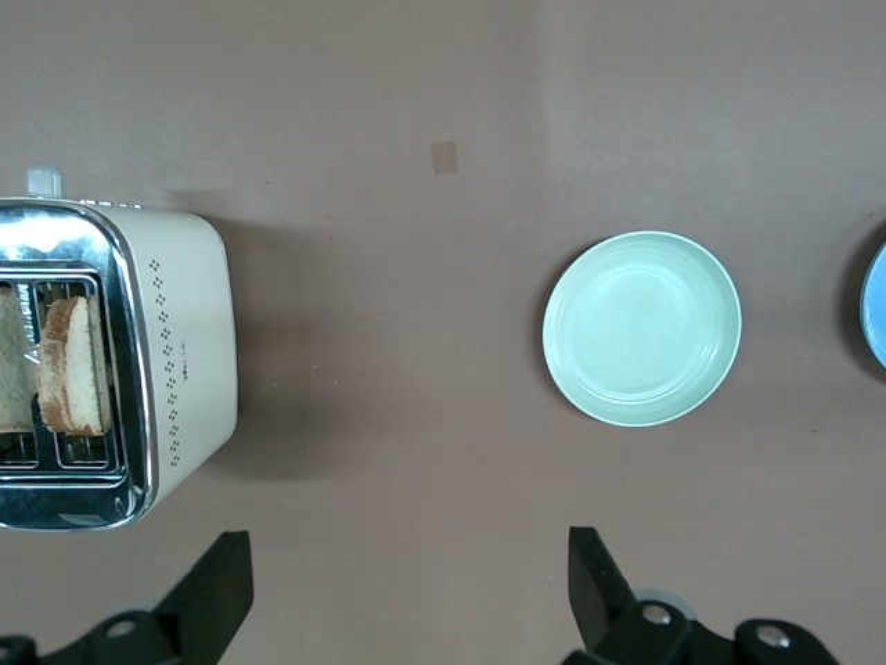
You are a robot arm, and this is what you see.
**The pale green plate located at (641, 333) is on the left or the right of the end effector? Reply in plain English.**
In this image, the pale green plate sits on the gripper's right.

**Give me the in-plane correction for aiming the gripper at the slice located at (72, 380). Reply in plain English.**
You point straight at the slice located at (72, 380) after moving 24 cm to the left and 2 cm up.

**Determine if the toaster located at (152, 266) is positioned left of the end effector. Answer yes or no.**
yes

**Looking down the gripper's axis, how far ahead of the tips is the toaster? Reply in plain English.**
The toaster lies ahead of the gripper tips, along the gripper axis, by 24 cm.

